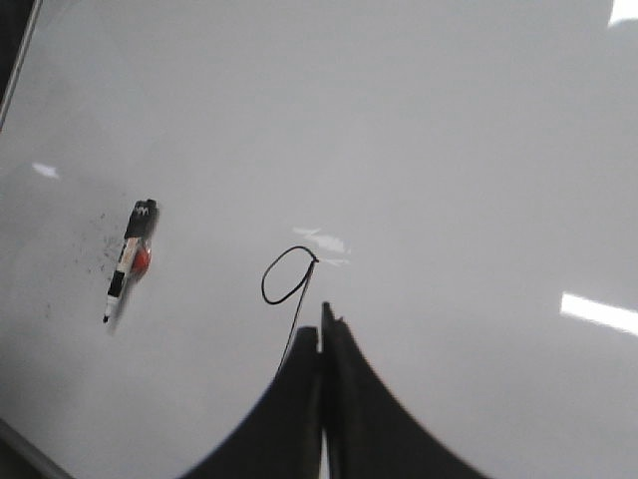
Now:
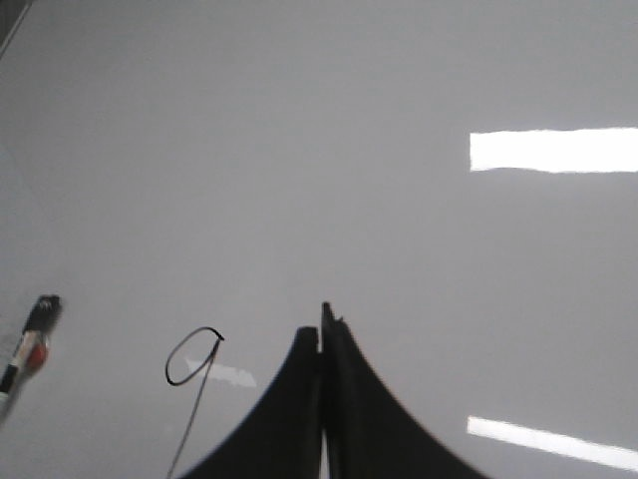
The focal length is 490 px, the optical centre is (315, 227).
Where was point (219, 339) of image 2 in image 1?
[314, 261]
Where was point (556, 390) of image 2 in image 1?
out of view
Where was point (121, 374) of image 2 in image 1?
[219, 286]
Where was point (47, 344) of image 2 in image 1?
[148, 249]
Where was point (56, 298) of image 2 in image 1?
[152, 202]
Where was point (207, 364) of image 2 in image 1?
[303, 285]
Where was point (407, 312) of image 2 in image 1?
[535, 252]
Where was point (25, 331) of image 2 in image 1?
[127, 237]
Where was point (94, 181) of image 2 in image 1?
[178, 76]
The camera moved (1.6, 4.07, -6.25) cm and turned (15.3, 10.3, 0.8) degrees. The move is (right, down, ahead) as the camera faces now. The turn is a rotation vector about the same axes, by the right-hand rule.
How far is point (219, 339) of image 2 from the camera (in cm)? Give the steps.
In image 1: (314, 261)
Lens distortion: small
Corrected for the turn = (314, 261) rotated by (-15.3, -10.3, -0.8) degrees = (223, 401)
Disparity in y = 401 - 339 = 62 px
Pixels from centre = 401 - 227 = 174 px
Depth = (focal length * move down - pixels from centre * move ahead) / disparity = (490 * 4.07 - 174 * (-6.25)) / 62 = (1994.3 - (-1087.5)) / 62 = 3081.8 / 62 = 49.7 cm
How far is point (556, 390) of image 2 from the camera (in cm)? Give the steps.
In image 1: out of view, so can't triangulate
Depth by eye: about 36.8 cm
